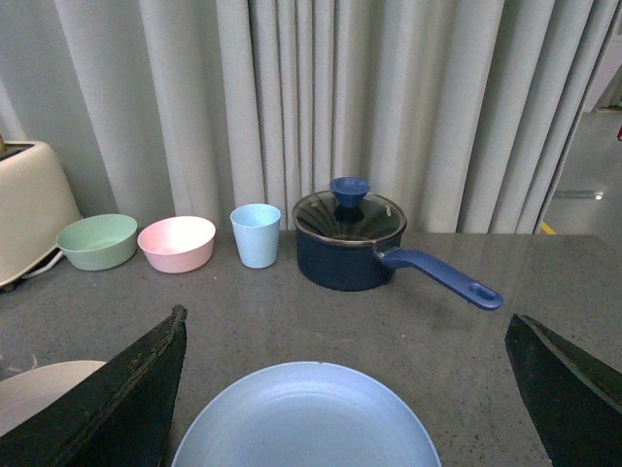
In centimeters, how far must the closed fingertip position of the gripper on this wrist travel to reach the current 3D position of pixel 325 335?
39.7

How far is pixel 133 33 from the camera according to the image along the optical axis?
1.879 ft

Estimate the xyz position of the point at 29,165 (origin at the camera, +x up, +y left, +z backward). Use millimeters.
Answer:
(107, 419, -569)

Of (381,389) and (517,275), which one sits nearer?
(381,389)

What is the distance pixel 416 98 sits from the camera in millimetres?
616

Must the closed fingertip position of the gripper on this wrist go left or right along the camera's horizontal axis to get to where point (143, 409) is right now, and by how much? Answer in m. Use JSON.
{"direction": "left", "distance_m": 0.042}

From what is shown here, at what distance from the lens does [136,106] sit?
2.056 feet

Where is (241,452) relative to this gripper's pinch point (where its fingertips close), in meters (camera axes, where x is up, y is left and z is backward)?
(-0.170, 0.070, -0.244)

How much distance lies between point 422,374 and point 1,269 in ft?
1.882

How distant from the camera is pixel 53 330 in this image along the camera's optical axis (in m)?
0.487

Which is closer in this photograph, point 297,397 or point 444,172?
point 297,397

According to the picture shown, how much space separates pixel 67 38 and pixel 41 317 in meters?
0.384

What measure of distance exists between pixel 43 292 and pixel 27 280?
0.160ft

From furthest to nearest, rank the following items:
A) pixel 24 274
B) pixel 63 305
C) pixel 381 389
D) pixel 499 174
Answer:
pixel 499 174, pixel 24 274, pixel 63 305, pixel 381 389

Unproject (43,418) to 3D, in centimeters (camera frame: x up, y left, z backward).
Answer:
(-3.0, 4.5, -6.4)

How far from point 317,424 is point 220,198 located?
46.1 centimetres

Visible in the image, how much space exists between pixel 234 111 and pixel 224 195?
0.559ft

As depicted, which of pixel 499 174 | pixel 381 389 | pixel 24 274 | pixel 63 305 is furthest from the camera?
pixel 499 174

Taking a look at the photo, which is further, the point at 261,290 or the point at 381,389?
the point at 261,290

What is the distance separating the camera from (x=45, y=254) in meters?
0.600

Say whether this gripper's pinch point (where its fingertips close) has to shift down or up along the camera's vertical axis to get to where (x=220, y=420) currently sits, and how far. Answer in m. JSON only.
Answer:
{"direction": "down", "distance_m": 0.148}

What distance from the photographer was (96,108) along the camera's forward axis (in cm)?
59.1

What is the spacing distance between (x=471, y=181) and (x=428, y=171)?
0.261 ft

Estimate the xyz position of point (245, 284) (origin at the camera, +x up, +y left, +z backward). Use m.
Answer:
(-0.069, 0.098, -0.575)

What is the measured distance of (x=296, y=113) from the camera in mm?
606

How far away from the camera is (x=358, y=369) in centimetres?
44.0

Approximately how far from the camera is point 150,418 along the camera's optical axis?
0.268ft
